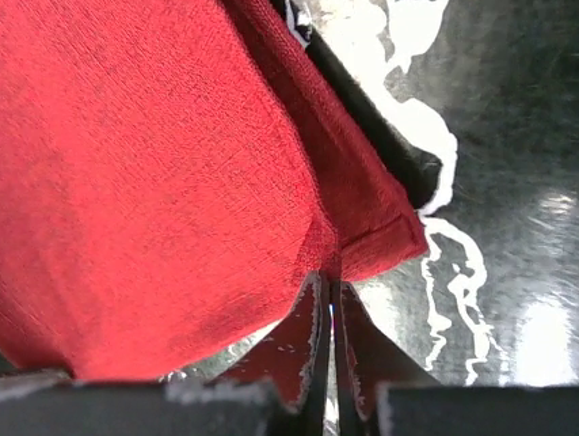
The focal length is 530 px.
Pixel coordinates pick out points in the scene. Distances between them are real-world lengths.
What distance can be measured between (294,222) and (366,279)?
0.03 metres

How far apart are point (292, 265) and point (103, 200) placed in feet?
0.26

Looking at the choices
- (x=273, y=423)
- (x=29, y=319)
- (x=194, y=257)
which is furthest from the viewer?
(x=29, y=319)

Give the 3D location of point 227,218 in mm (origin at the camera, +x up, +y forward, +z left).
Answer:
(0, 187, 21)

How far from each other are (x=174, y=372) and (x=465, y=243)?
0.541 feet

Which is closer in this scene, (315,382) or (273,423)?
(273,423)

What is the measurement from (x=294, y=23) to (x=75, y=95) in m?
0.09

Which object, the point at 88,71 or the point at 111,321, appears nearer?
the point at 88,71

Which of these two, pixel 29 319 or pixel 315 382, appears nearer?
pixel 315 382

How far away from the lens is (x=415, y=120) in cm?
14.4

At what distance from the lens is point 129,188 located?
0.656 ft

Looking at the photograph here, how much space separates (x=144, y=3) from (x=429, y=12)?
0.272ft

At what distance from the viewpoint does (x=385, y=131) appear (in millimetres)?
149

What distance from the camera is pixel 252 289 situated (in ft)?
0.65

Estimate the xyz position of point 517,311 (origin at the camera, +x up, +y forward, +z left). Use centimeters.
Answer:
(-2.9, 16.1, -7.2)

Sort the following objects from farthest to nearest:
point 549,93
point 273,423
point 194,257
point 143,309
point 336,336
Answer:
point 143,309, point 194,257, point 549,93, point 336,336, point 273,423

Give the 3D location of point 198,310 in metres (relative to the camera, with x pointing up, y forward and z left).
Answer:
(-0.037, 0.219, 0.036)

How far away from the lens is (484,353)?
0.18 meters

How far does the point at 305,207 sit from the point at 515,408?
0.14m

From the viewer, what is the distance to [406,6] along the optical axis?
5.09 inches

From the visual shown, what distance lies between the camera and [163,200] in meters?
0.20

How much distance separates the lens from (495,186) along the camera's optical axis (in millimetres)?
143

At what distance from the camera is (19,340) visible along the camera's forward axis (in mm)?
286
